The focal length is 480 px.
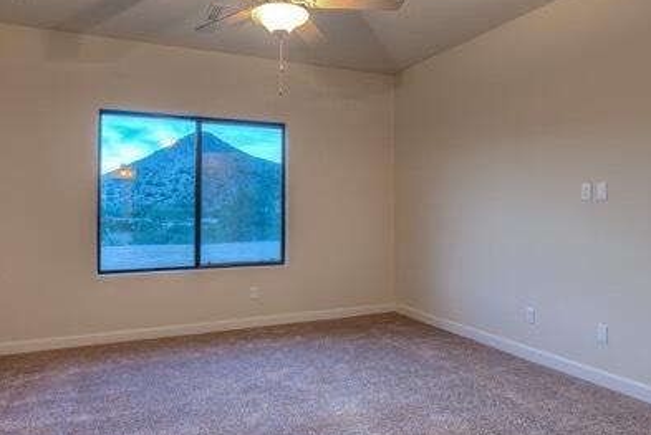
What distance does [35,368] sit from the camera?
11.3 ft

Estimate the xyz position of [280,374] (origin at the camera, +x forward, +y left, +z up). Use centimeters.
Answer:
(346, 34, -116)

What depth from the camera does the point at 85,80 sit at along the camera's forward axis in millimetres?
4047

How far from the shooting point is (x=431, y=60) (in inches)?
195

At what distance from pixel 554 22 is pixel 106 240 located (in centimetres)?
408

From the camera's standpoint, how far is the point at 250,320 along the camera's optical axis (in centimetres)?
475

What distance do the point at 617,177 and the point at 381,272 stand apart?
8.73ft

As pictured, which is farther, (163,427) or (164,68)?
(164,68)

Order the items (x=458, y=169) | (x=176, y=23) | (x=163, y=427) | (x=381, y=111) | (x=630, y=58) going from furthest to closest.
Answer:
(x=381, y=111) > (x=458, y=169) > (x=176, y=23) > (x=630, y=58) > (x=163, y=427)

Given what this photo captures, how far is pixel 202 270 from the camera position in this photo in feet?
14.9

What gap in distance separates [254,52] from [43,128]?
2.04 metres

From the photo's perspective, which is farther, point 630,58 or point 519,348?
point 519,348

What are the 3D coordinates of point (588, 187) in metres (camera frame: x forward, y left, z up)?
(3.52, -1.84, 0.21)

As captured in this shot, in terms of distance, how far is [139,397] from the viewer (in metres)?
2.98

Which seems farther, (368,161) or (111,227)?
(368,161)

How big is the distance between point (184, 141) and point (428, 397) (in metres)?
3.14

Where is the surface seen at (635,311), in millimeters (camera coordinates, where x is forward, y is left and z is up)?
(3216, -1977, -611)

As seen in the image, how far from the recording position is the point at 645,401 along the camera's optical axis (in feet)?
10.2

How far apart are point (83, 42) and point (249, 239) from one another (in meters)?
2.35

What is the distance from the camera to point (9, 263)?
3.78 meters

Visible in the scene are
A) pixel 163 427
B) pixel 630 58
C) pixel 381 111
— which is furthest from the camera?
pixel 381 111

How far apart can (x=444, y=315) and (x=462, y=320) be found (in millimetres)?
241

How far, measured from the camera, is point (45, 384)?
3143mm
